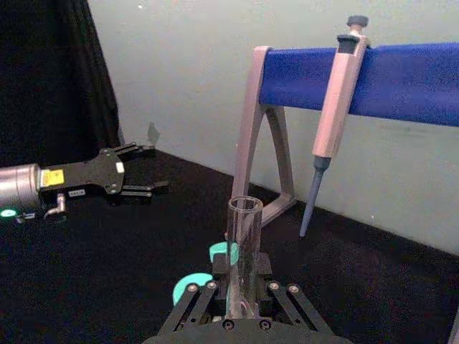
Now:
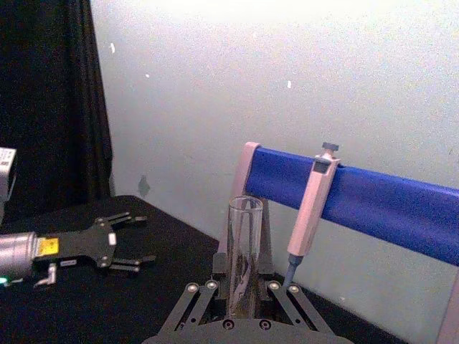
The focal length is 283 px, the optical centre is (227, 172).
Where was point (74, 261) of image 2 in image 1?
[83, 191]
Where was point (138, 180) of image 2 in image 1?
[147, 129]
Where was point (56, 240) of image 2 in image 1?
[60, 171]
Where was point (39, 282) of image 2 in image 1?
[48, 212]
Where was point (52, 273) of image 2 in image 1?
[61, 202]
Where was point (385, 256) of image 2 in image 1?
[421, 162]
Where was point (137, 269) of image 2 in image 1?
[149, 195]
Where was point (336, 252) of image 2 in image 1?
[364, 167]
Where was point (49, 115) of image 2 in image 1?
[44, 67]
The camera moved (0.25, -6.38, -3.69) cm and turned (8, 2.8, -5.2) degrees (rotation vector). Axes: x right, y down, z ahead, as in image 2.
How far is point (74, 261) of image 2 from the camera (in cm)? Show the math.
Same point in image 1: (83, 191)
Lens distortion: small
Corrected for the turn = (83, 191) rotated by (-8, -2.8, 5.2) degrees = (60, 218)
Shift in y = 218 - 261 = -43 px
Pixels from centre = 218 - 172 = 46 px
Depth = (focal length * move down - pixels from centre * move ahead) / shift = (283 * (-6.38) - 46 * (-3.69)) / (-43) = (-1805.54 - (-169.74)) / (-43) = -1635.8 / (-43) = 38.0 cm
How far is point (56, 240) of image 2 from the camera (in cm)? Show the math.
Same point in image 1: (60, 171)
Lens distortion: small
Corrected for the turn = (60, 171) rotated by (-8, -2.8, 5.2) degrees = (39, 195)
Shift in y = 195 - 240 = -45 px
Pixels from centre = 195 - 172 = 23 px
Depth = (focal length * move down - pixels from centre * move ahead) / shift = (283 * (-6.38) - 23 * (-3.69)) / (-45) = (-1805.54 - (-84.87)) / (-45) = -1720.67 / (-45) = 38.2 cm
